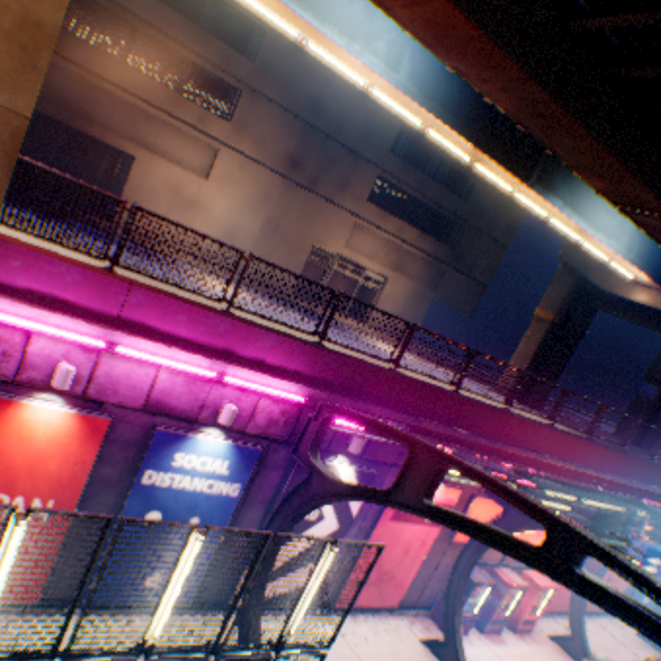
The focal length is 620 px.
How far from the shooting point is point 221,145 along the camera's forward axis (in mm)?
32541

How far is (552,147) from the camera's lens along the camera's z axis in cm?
1676

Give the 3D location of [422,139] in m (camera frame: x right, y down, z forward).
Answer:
(5.37, -11.18, 38.93)

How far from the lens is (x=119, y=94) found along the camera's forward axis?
29.3 meters

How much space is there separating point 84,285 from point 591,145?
38.8 feet

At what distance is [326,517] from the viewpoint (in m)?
15.6

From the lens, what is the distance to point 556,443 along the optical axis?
66.2 ft

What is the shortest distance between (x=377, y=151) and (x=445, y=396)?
79.2ft

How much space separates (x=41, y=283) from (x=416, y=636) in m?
14.6

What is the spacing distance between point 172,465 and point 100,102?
73.2 feet

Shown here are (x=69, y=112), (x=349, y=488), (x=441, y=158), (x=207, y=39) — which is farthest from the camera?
(x=441, y=158)

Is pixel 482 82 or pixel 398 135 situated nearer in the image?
pixel 482 82

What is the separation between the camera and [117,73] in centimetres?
2896

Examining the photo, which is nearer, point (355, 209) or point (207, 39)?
point (207, 39)

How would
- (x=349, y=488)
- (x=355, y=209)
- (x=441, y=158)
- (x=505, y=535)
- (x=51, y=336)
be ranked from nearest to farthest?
(x=505, y=535) < (x=51, y=336) < (x=349, y=488) < (x=355, y=209) < (x=441, y=158)

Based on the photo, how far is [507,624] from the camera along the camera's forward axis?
2137cm

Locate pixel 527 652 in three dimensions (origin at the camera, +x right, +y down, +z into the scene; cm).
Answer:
(661, 1088, 2027)

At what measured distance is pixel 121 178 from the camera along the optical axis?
31.5 metres

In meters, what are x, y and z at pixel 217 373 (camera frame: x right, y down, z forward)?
(-2.27, 0.90, 12.31)

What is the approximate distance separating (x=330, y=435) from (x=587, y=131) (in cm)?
904

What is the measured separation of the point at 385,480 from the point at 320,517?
2107 millimetres

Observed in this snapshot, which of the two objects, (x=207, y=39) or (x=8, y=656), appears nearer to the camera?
(x=8, y=656)

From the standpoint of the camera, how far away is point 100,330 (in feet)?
35.7
